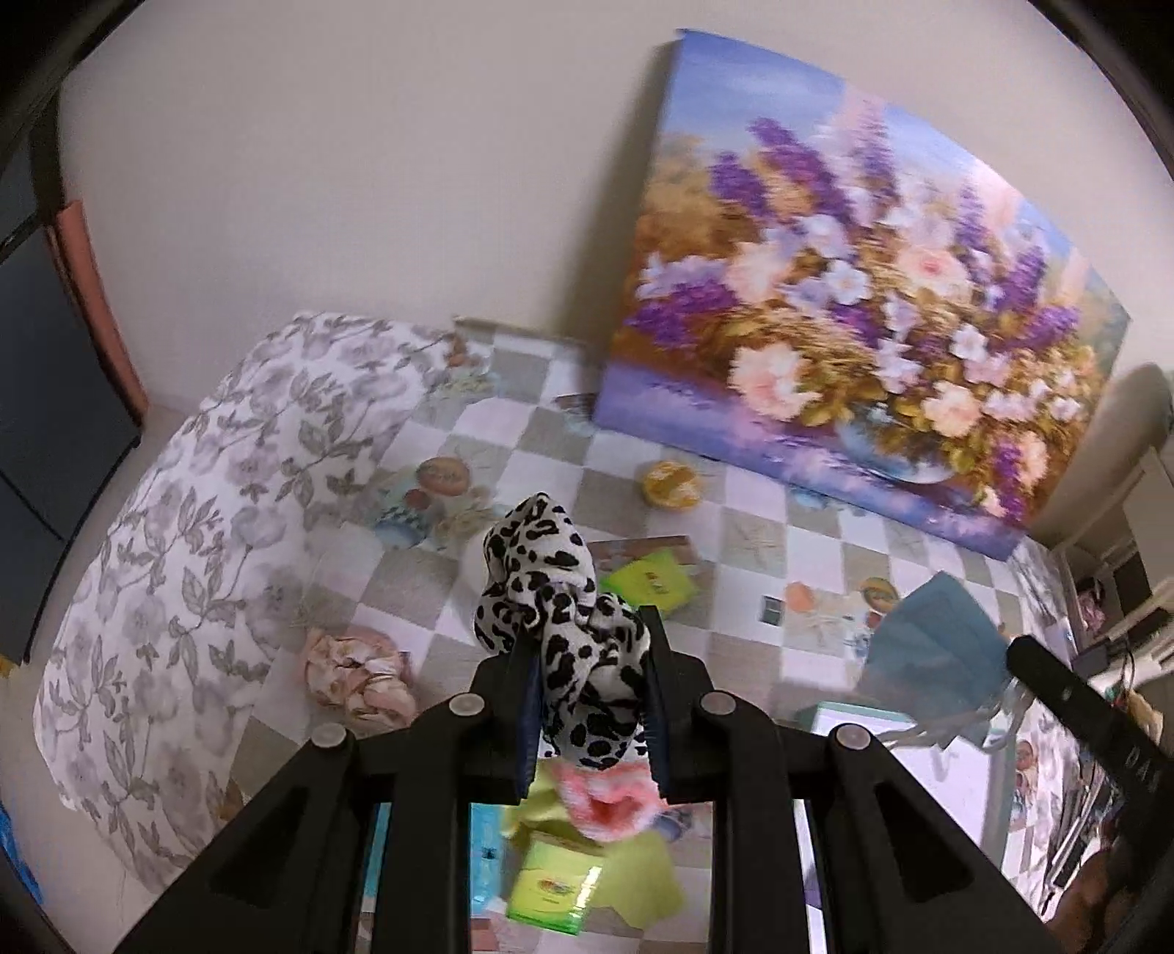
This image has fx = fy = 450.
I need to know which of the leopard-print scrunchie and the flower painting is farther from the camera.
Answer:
Looks like the flower painting.
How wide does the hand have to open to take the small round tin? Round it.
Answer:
It's about 6 cm across.
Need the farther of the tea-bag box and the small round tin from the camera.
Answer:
The small round tin is the farther one.
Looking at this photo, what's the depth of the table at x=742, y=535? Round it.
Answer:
Looks like 39 cm.
